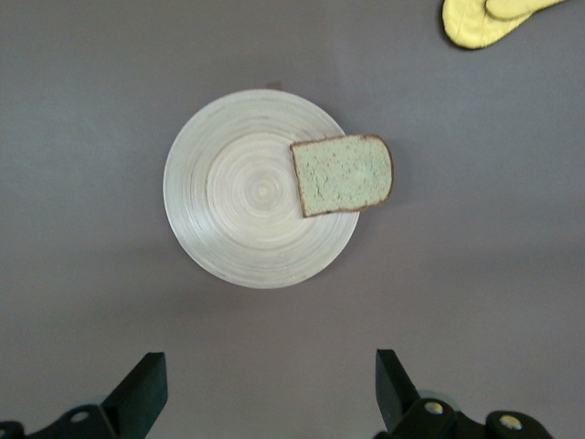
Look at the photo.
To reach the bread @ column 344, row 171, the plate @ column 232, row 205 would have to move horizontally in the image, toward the right.
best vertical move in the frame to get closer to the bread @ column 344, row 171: up
